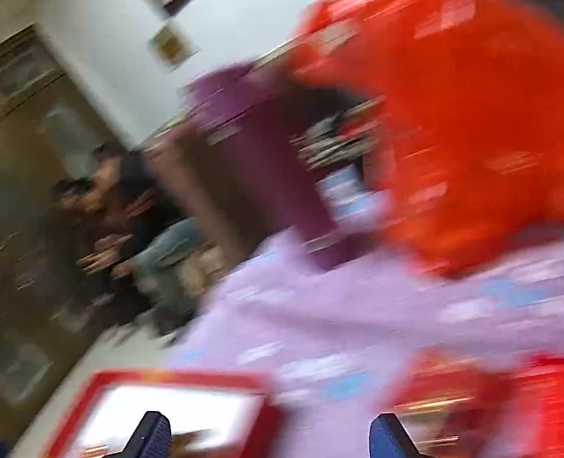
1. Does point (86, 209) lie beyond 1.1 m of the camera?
Yes
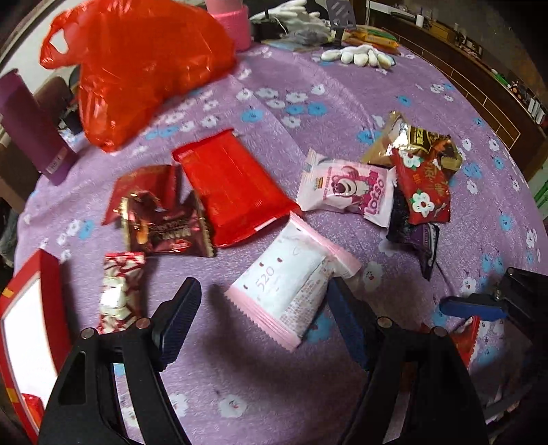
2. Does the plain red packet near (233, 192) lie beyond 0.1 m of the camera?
Yes
